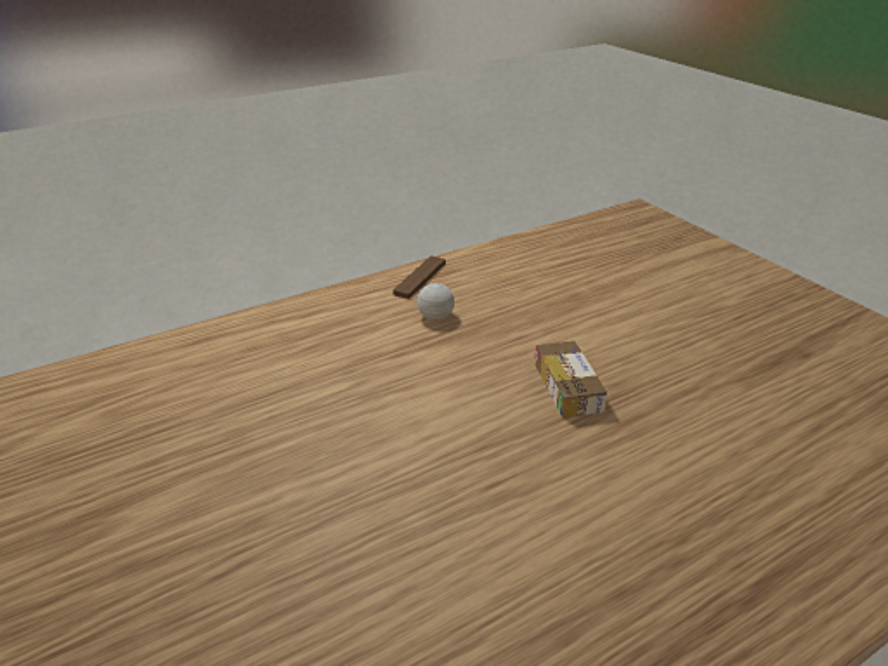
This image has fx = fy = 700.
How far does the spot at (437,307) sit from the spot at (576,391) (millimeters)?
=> 260
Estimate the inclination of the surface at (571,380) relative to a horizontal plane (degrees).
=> 0
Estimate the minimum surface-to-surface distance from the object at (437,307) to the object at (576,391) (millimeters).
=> 155
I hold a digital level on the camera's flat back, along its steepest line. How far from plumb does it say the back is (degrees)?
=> 34
